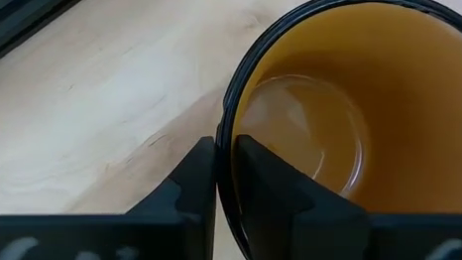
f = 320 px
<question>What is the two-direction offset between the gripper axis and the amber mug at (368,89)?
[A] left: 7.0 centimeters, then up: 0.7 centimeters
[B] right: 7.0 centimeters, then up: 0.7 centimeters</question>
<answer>[B]</answer>
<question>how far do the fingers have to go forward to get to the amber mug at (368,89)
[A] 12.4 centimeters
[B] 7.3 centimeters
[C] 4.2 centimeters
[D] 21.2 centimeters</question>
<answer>[C]</answer>
